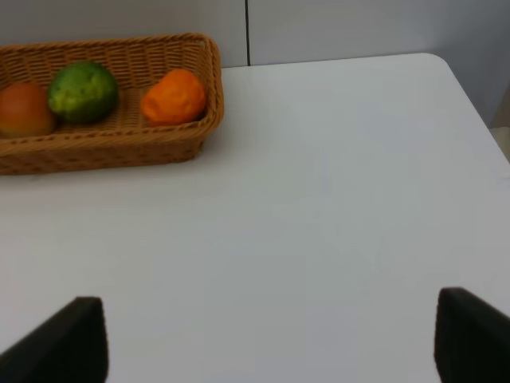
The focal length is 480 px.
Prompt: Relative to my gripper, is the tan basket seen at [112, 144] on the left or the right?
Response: My answer: left.

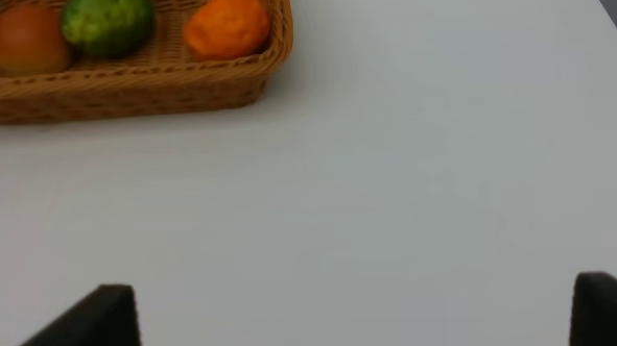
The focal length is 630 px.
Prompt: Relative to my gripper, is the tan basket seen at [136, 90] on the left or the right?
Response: My answer: left.

